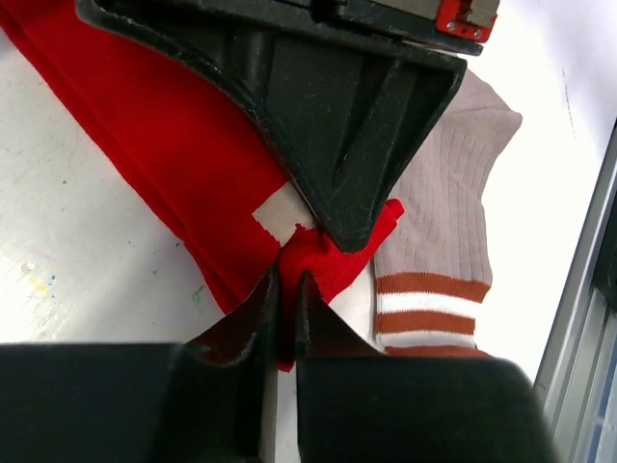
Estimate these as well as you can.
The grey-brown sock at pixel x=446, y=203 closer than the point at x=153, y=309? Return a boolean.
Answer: false
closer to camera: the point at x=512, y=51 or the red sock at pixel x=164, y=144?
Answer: the red sock at pixel x=164, y=144
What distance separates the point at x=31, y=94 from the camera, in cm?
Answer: 12.4 cm
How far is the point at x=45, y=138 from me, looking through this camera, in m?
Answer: 0.125 m
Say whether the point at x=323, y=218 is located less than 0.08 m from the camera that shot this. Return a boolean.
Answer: false
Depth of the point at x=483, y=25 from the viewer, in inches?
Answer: 3.8 in
